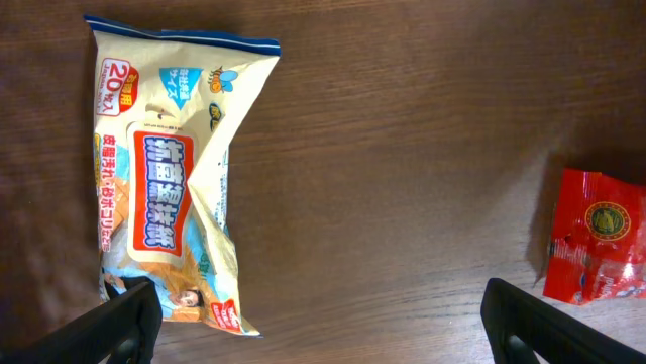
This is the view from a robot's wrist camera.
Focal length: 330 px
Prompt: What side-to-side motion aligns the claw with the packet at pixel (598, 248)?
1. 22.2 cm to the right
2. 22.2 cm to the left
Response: 1

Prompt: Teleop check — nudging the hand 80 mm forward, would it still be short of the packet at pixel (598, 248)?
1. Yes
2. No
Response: 1

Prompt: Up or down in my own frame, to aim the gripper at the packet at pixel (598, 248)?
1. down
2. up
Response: 1

